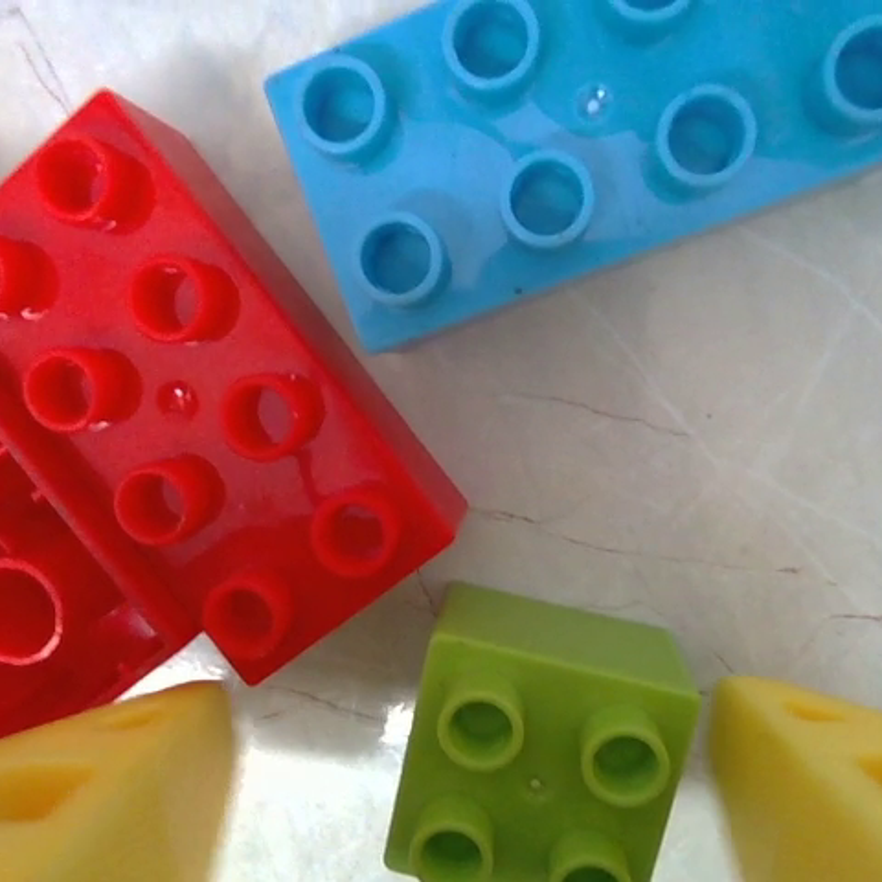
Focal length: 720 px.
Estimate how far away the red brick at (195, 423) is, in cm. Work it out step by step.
Real size ~ 6.2 cm
Endpoints: (7, 181), (346, 618)
Apparent size = sqrt((346 - 7)**2 + (618 - 181)**2) = 553 px
Distance from the camera = focal length * real size / apparent size = 720 * 6.2 / 553 = 8.1 cm
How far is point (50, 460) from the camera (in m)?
0.083
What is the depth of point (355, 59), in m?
0.071
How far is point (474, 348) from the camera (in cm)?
9.7
